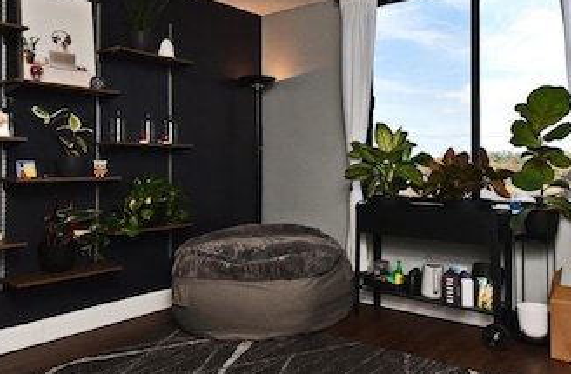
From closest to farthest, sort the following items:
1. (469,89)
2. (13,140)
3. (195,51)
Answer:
(13,140), (469,89), (195,51)

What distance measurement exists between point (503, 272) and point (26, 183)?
3.08 metres

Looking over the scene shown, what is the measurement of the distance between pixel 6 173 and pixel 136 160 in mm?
876

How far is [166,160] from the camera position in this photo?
13.1ft

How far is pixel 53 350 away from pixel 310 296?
1.59m

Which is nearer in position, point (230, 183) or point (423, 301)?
point (423, 301)

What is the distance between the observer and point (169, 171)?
13.2ft

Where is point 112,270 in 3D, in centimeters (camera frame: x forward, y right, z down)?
(332, -110, 53)

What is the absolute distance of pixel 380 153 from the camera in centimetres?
350

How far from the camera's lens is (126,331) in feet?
11.5

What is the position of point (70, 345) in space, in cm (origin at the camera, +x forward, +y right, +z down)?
(328, -133, 98)

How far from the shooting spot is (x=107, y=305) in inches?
144

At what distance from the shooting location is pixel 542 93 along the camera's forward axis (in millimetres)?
2744

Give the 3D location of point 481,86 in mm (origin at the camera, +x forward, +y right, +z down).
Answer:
(3461, 1420, -733)

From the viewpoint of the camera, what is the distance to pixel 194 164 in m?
4.20

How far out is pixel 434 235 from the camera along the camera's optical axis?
3216 mm

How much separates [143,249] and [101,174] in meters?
0.72

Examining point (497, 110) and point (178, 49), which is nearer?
point (497, 110)

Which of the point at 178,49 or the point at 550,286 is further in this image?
the point at 178,49

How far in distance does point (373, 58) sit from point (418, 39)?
1.26ft

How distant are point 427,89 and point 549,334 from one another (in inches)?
75.4

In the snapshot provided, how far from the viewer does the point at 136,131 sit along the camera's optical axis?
3.78 m

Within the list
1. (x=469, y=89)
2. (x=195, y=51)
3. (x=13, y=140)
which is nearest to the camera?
(x=13, y=140)
